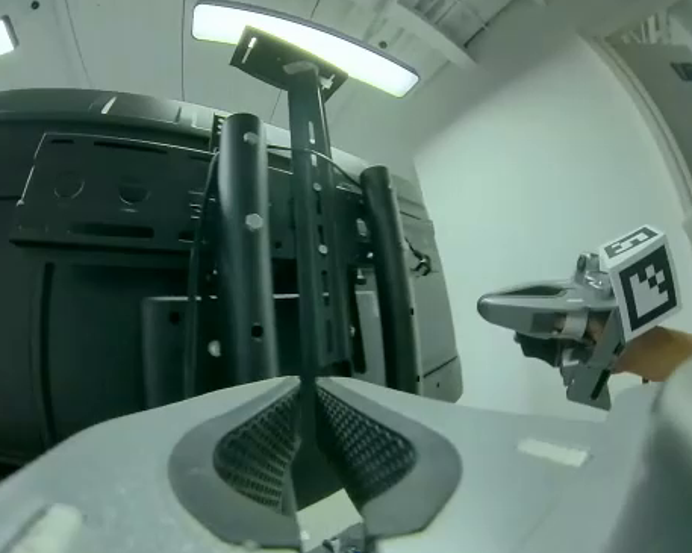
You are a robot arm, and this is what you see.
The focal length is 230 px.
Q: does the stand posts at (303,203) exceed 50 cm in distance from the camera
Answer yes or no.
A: No
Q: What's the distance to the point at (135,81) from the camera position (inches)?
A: About 32.2 in.
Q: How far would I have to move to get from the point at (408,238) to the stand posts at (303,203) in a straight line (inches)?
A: About 9.4 in.
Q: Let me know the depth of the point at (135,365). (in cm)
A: It's roughly 17.0 cm from the lens.
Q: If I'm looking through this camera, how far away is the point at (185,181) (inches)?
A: It's roughly 7.3 in from the lens.
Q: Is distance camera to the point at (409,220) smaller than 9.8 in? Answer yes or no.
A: No
